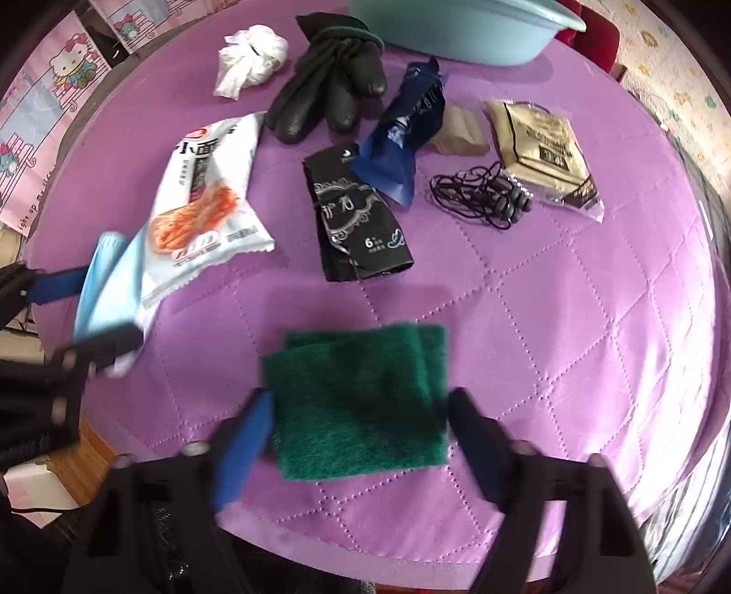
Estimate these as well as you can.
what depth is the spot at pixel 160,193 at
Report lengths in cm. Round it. 11
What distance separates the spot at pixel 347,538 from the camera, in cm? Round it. 11
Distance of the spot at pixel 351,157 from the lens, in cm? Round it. 12
